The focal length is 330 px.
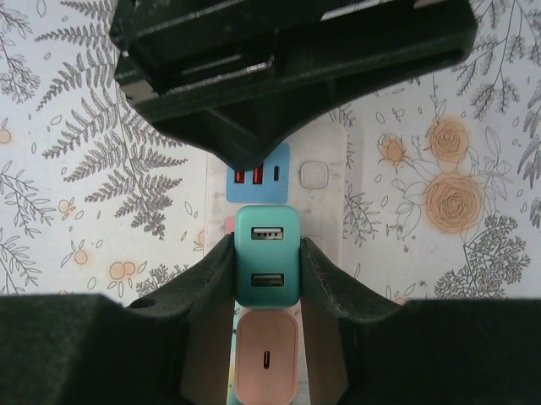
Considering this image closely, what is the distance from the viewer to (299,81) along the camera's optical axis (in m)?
0.09

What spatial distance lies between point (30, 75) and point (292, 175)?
17.6 cm

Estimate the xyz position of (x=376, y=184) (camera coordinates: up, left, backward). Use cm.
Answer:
(1.1, -6.9, -21.8)

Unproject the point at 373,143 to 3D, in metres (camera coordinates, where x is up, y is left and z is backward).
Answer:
(0.038, -0.066, -0.218)

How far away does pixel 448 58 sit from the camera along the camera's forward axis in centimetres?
8.7

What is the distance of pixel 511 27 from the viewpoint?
221 mm

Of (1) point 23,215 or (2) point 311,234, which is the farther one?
(1) point 23,215

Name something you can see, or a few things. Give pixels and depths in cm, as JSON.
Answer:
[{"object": "strip", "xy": [325, 202], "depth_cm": 18.6}, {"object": "teal two-port plug", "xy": [267, 257], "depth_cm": 12.8}, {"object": "pink plug", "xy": [267, 363], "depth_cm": 14.3}]

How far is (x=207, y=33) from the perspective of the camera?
84 millimetres

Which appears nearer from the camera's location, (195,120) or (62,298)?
(62,298)

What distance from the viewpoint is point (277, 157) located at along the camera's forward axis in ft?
0.60

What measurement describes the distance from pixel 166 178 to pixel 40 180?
0.08 meters

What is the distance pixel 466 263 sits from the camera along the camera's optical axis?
0.22 meters

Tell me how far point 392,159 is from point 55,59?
22.4 centimetres

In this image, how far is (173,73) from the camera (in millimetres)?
99

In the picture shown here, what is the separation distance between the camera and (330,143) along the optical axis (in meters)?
0.18

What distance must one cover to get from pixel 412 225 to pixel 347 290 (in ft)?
0.51

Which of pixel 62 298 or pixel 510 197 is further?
pixel 510 197
